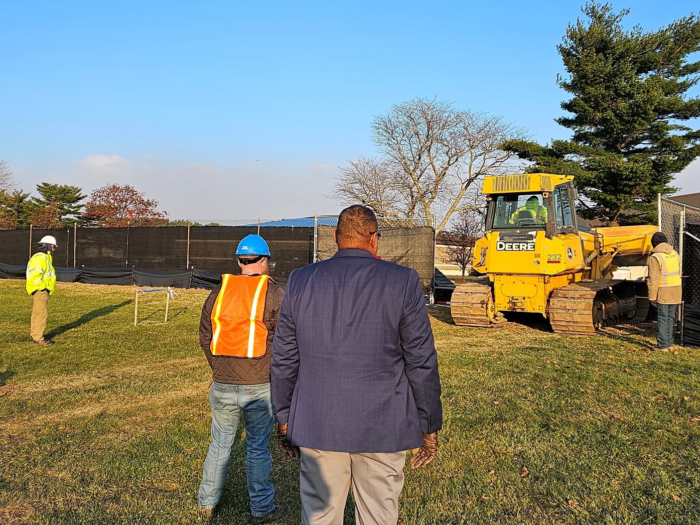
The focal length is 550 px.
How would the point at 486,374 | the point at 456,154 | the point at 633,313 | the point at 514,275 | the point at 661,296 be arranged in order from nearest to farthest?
the point at 486,374
the point at 661,296
the point at 514,275
the point at 633,313
the point at 456,154

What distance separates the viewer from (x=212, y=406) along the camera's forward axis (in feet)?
11.9

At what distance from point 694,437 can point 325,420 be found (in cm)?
420

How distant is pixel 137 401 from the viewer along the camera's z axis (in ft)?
21.0

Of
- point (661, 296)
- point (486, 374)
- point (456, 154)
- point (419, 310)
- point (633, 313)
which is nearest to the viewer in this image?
point (419, 310)

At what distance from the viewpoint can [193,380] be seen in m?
7.36

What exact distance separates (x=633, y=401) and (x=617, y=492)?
256 centimetres

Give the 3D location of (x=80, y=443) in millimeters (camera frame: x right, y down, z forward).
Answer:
(-2422, 1625, 5039)

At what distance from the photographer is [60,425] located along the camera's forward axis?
18.2ft

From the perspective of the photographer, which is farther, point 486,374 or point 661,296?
point 661,296

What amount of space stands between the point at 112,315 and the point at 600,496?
12016 millimetres

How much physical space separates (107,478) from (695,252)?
31.0ft

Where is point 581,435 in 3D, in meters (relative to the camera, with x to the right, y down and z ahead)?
(2.15, 1.61, 5.07)

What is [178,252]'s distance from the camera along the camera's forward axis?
1980 cm

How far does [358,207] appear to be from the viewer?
274cm

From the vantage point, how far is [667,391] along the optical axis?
651 cm

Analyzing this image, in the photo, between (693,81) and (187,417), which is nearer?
(187,417)

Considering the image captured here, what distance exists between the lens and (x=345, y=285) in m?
2.50

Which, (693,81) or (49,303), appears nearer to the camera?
(49,303)

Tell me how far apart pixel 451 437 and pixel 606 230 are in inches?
439

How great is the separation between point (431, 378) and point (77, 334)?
10125 mm

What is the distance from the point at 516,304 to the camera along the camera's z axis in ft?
37.7

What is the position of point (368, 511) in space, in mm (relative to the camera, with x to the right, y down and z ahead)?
(86, 1140, 2529)
